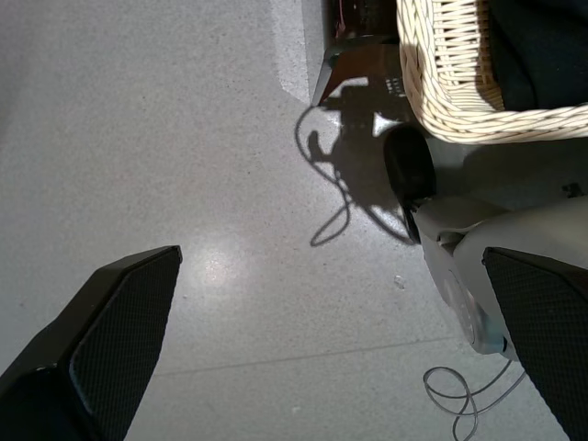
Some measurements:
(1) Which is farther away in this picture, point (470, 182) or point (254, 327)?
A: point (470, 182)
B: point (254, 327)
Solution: B
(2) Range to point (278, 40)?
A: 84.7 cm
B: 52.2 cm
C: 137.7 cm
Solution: B
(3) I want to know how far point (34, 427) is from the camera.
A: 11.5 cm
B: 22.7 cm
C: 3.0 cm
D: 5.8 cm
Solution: D
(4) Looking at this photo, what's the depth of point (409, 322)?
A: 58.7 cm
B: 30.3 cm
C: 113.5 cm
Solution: A
